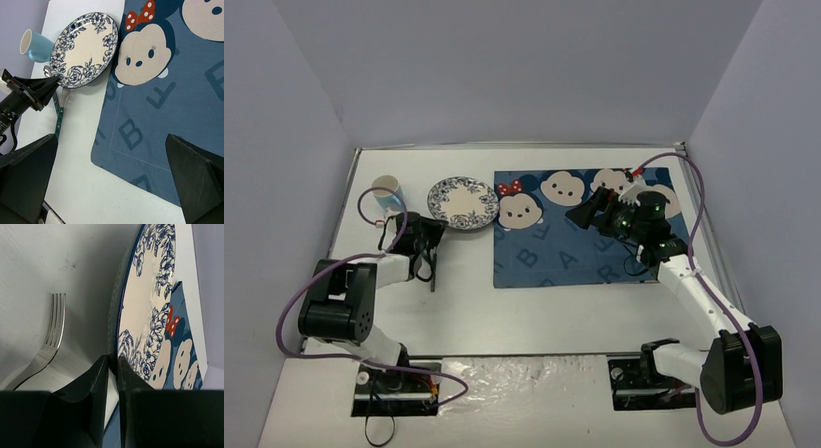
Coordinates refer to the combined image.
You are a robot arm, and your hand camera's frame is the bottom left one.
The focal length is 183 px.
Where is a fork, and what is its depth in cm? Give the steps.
Location: (52, 336)
Edge pixels: (26, 380), (65, 299)
Apparent size = sqrt((65 - 26)**2 + (380 - 299)**2) = 90 px
Physical size ~ 7.6 cm
Depth = focal length * physical size / apparent size = 183 * 7.6 / 90 = 15.5 cm
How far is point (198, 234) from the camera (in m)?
0.40
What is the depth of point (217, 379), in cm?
86.1
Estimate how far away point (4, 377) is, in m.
0.13
